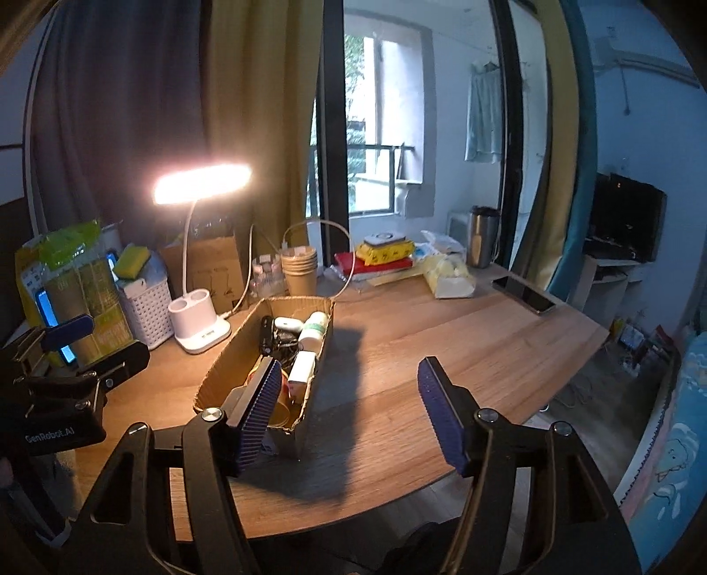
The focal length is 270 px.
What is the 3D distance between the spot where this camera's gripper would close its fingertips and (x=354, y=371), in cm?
28.4

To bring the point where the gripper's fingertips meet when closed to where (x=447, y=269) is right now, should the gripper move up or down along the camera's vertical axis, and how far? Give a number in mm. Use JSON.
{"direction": "up", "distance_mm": 80}

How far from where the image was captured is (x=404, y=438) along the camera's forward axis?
288 millimetres

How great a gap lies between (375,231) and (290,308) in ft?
6.95

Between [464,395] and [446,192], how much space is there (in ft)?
8.83

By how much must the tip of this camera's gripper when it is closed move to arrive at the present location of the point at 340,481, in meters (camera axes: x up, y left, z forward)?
(-0.170, 0.011, 0.112)

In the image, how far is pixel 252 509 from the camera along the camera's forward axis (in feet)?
0.66

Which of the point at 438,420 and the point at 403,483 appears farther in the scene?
the point at 403,483

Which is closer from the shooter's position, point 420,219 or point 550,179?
point 550,179

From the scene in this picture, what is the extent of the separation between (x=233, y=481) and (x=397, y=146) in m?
2.70

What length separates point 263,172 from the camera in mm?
572

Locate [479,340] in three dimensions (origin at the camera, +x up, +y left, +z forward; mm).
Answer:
(-90, -232, 438)

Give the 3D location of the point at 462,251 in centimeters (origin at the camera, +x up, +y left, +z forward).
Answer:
(10.4, -31.3, 70.3)

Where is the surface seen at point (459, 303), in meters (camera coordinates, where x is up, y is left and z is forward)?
(-0.029, -0.237, 0.552)

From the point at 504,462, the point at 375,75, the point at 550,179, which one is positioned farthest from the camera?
the point at 375,75

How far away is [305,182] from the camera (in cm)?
61.0

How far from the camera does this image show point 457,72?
1817 mm

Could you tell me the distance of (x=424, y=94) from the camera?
75.65 inches

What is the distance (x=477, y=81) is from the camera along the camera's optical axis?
4.617 ft

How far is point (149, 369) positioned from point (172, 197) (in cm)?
30.7

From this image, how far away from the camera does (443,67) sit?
70.52 inches

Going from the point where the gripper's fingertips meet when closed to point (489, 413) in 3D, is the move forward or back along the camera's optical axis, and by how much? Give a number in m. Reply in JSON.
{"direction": "back", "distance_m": 0.053}

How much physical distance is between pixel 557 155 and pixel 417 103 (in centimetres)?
166.8

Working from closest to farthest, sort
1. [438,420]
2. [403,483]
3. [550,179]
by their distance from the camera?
[438,420] → [403,483] → [550,179]

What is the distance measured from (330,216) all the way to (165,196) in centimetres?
55.1

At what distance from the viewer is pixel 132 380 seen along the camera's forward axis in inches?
13.64

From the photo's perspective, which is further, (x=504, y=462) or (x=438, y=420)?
(x=438, y=420)
